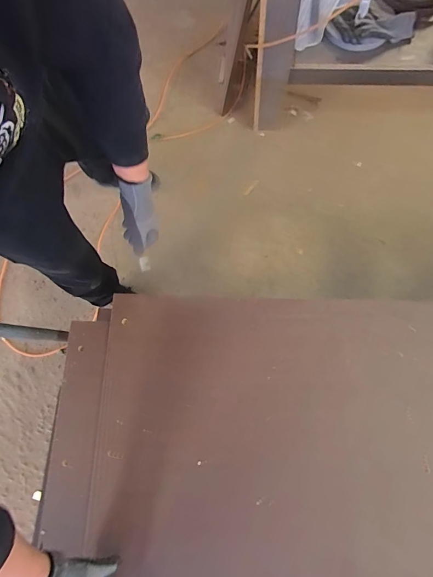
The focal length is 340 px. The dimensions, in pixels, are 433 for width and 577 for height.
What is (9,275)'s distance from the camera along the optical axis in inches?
56.70

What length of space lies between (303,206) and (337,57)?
543 millimetres

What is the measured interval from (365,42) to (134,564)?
1.647 metres

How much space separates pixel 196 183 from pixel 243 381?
1.023 m

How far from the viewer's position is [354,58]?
47.71 inches

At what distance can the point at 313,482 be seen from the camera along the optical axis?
659 millimetres

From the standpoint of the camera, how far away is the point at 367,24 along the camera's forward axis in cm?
120.1

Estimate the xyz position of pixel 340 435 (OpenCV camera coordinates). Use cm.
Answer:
(24.7, 29.2, 67.6)

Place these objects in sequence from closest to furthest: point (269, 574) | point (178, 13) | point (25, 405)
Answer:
1. point (269, 574)
2. point (25, 405)
3. point (178, 13)

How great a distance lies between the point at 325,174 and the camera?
1497 millimetres

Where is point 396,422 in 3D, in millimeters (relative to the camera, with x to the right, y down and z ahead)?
(360, 268, 680)

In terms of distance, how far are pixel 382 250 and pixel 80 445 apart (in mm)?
1286

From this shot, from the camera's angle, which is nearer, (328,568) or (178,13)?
(328,568)

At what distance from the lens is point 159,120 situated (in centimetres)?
150.6

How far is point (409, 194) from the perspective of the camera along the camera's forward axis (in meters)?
1.479

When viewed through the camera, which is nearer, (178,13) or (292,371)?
(292,371)

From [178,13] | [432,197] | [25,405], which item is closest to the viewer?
[25,405]

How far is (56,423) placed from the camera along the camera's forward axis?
2.370 ft

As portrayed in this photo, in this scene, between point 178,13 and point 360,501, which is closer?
point 360,501

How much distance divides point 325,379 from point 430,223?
3.622 feet

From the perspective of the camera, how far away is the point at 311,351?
2.381 feet

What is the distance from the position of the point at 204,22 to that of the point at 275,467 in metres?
1.992

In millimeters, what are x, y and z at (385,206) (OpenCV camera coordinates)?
(729, -355, 1467)
